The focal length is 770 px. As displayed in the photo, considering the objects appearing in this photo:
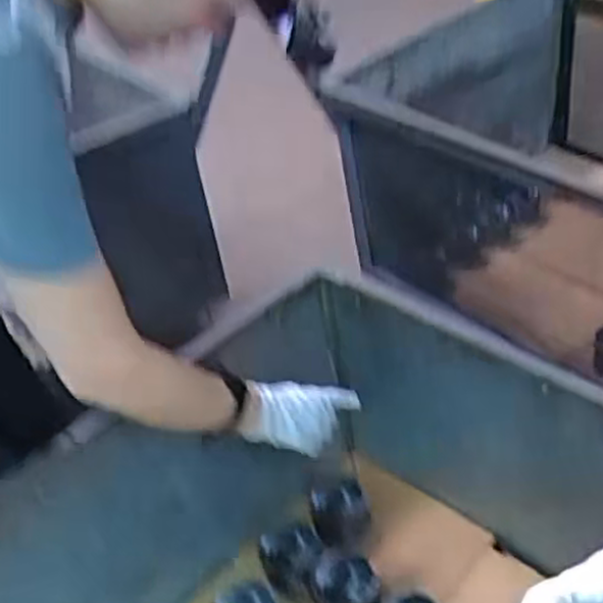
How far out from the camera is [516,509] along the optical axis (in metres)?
1.04

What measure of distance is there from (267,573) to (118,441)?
30.3cm

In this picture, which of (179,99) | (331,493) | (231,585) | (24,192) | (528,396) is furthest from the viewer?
(179,99)

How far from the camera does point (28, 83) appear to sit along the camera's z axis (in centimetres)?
59.3

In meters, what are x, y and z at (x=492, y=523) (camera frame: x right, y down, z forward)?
(0.278, 0.324, 1.078)

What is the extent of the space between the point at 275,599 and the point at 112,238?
0.87 meters

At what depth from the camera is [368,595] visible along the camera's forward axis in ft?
3.28

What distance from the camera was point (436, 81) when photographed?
1722 millimetres

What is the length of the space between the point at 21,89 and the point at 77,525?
0.58 metres

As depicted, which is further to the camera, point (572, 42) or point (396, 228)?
point (572, 42)

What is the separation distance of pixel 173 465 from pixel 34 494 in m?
0.21

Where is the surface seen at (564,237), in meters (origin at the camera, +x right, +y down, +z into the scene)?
(0.586, -0.142, 1.680)

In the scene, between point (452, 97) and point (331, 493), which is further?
point (452, 97)

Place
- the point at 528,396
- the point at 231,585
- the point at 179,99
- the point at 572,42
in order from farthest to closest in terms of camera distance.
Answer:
1. the point at 572,42
2. the point at 179,99
3. the point at 231,585
4. the point at 528,396

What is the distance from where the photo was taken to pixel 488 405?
974 mm

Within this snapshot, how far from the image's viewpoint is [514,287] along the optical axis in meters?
1.67

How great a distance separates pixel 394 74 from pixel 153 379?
3.515 feet

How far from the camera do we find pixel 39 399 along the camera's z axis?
0.98 meters

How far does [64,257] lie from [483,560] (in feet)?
2.46

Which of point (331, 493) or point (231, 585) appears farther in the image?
point (331, 493)

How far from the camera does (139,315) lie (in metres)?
1.82

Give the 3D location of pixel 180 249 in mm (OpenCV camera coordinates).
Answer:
(-256, -108, 1724)

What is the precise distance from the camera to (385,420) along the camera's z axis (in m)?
1.08
